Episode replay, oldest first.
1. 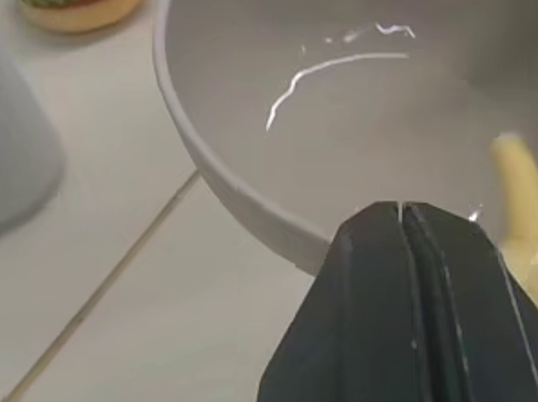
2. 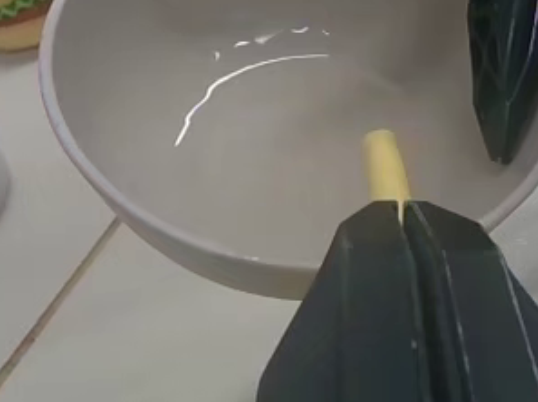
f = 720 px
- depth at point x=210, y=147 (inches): 7.6
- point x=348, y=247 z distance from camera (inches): 3.0
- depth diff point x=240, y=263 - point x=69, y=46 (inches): -1.5
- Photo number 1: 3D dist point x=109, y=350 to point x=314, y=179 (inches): 6.8
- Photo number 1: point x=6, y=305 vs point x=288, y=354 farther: point x=6, y=305
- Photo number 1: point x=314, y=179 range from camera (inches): 7.4
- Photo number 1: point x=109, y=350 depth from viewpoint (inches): 12.7
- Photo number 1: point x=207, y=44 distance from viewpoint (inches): 7.2
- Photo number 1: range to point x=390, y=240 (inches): 3.0
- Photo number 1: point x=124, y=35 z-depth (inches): 18.0
